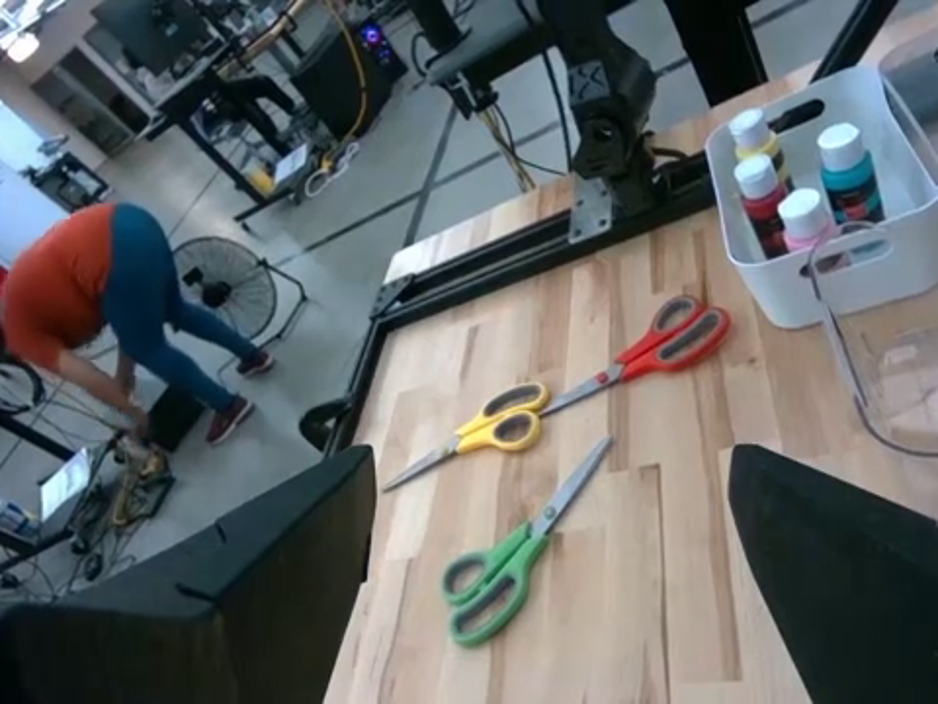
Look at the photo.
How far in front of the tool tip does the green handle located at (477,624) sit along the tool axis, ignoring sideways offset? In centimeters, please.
Approx. 28.0 centimeters
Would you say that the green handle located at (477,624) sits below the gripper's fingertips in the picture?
Yes
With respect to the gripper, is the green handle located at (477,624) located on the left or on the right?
Left
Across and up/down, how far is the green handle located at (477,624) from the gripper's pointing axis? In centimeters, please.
Left by 2.7 centimeters and down by 29.5 centimeters
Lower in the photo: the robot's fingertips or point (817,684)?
Point (817,684)
